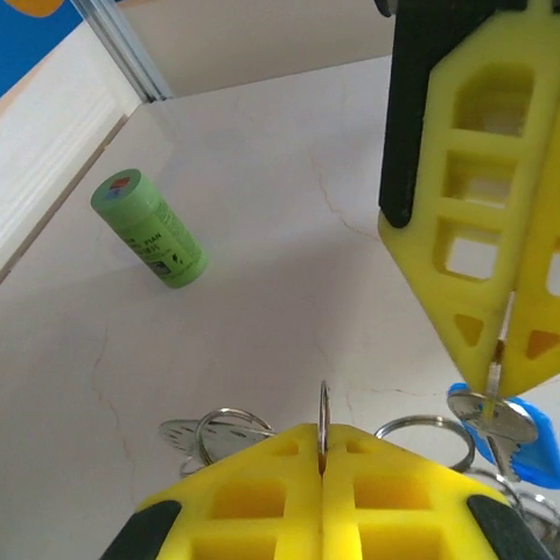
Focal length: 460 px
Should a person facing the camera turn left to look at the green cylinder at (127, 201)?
no
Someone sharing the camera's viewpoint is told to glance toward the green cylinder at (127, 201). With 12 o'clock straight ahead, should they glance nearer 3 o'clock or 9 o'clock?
9 o'clock
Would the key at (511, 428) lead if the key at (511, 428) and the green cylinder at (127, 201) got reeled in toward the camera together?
yes
